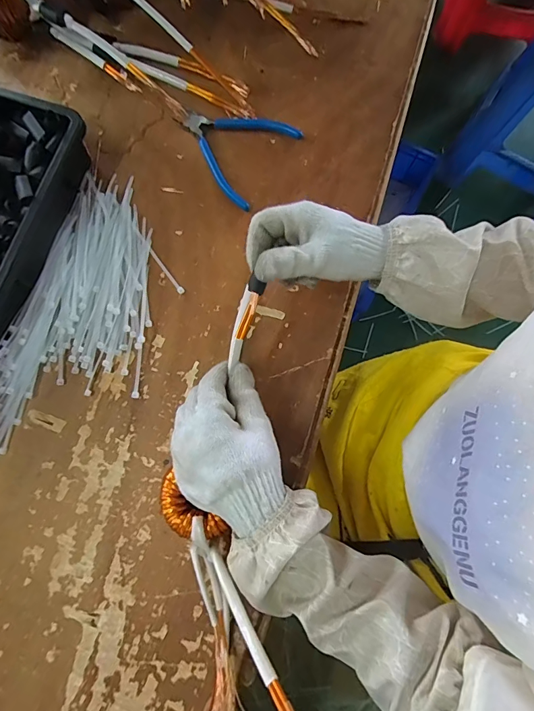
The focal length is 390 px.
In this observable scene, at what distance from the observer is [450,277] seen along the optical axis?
1.112 ft

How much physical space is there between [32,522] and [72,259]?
27.7 centimetres

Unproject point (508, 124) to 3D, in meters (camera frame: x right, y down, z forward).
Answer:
(0.633, -0.609, 1.036)

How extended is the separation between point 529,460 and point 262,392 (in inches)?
9.83

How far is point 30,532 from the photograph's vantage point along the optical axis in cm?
39.5

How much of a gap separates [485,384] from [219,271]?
289 mm

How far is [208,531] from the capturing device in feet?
1.15

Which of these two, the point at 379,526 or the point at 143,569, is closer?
the point at 143,569

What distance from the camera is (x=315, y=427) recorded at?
42.7 centimetres

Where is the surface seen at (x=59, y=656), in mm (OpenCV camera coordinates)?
(-197, 286, 374)

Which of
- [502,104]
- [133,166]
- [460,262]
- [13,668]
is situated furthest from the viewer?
[502,104]

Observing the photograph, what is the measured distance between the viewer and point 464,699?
273 millimetres

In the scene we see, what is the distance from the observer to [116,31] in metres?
0.50

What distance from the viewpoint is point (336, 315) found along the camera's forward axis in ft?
1.43

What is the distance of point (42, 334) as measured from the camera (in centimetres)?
41.7

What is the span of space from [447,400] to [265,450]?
0.16m

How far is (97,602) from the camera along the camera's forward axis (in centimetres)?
38.4

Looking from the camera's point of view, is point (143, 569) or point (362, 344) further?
point (362, 344)

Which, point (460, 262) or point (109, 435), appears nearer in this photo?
point (460, 262)

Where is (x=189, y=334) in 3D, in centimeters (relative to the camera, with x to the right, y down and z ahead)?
(-8.4, -2.3, 43.1)

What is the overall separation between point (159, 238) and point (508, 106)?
1.07 m

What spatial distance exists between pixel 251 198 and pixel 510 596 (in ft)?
1.39

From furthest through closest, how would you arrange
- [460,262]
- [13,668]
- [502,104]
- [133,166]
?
[502,104] > [133,166] > [13,668] > [460,262]
